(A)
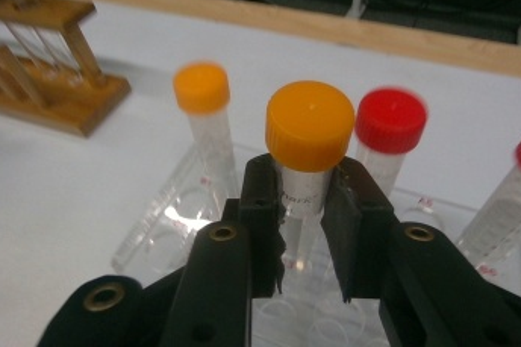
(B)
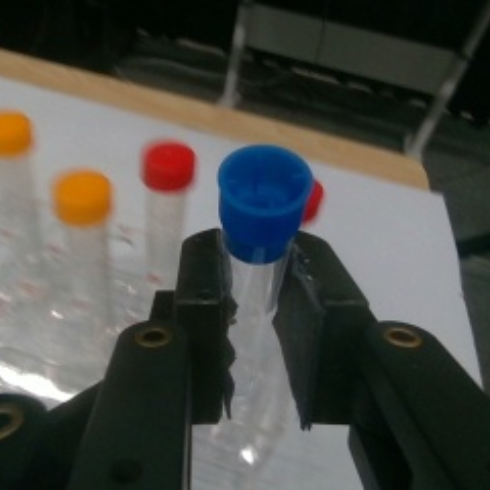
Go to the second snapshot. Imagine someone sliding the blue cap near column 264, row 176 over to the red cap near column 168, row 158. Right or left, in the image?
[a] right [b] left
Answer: [b]
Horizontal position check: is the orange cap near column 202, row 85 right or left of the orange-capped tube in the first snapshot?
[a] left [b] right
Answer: [a]
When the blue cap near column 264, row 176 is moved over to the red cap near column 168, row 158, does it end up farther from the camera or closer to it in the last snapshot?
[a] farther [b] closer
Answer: [a]
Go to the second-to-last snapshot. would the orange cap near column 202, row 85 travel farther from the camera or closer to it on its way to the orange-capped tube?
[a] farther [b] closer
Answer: [b]
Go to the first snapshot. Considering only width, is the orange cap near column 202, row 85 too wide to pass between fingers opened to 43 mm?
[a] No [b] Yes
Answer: [a]
